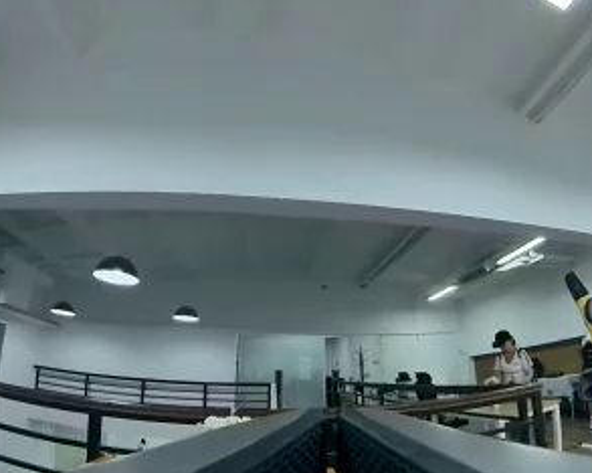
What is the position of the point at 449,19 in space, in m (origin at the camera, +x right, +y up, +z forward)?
(1.240, 1.882, 2.127)

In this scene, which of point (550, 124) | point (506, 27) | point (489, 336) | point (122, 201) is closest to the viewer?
point (122, 201)

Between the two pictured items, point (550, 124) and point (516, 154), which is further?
point (550, 124)

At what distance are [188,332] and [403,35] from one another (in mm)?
7076

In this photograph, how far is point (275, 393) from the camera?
644.2cm

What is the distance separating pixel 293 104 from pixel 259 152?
1.713ft

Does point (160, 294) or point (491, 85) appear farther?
point (160, 294)

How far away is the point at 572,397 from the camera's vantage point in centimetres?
345.1

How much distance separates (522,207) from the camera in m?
1.957

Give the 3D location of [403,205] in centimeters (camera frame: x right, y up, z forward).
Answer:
(66.4, 20.4, 183.2)

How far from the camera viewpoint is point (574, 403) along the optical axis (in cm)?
340.2

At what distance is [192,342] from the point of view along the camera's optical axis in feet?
22.649

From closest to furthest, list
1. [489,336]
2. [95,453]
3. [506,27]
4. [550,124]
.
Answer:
[95,453] < [506,27] < [550,124] < [489,336]

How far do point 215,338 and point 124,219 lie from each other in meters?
3.639

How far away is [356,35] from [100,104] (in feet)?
6.901

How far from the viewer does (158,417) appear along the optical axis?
1263 mm

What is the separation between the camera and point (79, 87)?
207.7 cm

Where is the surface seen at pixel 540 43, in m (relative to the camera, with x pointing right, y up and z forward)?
(2.228, 1.901, 2.119)

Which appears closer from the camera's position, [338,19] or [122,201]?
[122,201]

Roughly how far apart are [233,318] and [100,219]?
3441 millimetres

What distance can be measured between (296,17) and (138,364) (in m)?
7.439

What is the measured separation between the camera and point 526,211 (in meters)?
1.945

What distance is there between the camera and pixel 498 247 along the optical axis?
535.5cm
